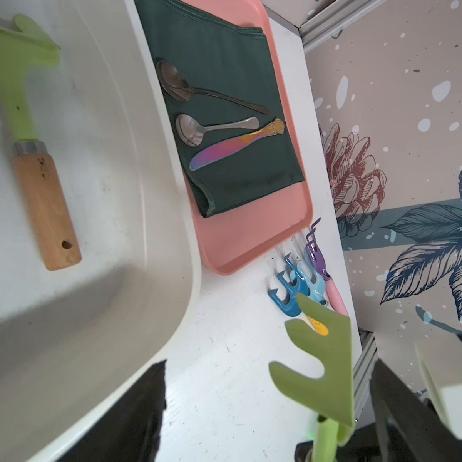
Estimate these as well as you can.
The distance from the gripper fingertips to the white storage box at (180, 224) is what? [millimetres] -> 145
